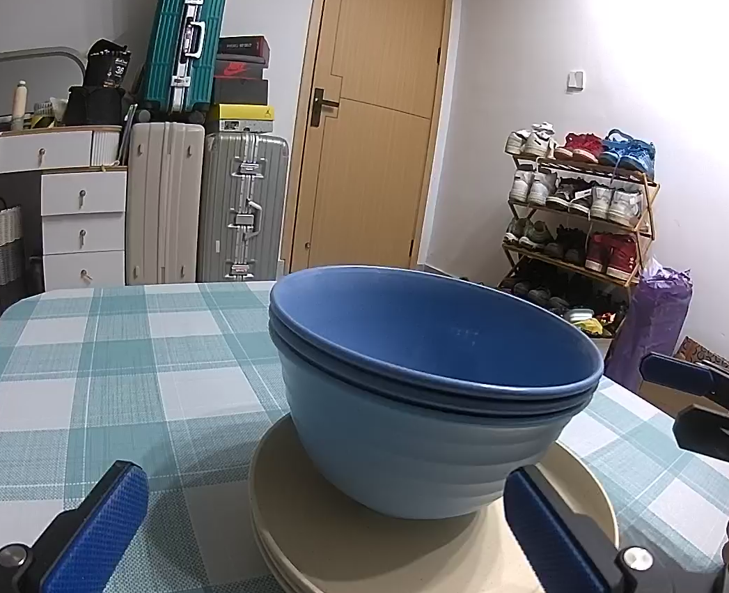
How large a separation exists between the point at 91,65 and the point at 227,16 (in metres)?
0.923

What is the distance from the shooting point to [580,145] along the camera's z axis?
195.2 cm

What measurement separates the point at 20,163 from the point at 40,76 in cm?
68.1

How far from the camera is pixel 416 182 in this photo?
3.180 meters

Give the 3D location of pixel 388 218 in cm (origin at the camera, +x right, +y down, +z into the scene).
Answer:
(18.6, -58.4, 315.6)

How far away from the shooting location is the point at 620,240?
69.60 inches

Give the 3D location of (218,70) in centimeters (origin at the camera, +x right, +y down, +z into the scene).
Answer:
(-71.9, -119.0, 189.8)

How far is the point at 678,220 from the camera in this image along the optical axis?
170.4 centimetres

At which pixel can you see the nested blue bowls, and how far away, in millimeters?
(434, 392), 164 millimeters

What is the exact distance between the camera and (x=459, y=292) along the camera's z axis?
33.3 cm

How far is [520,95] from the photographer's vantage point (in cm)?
253.8

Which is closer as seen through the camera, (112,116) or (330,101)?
(112,116)

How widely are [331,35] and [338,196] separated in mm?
1130

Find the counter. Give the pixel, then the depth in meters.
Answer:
[72, 378], 0.353 meters

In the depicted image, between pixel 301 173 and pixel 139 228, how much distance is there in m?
1.268

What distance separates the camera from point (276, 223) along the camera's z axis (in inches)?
79.82

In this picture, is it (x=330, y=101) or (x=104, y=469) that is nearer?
(x=104, y=469)

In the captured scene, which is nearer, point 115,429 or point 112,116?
point 115,429

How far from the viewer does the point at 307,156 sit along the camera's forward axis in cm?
267.7
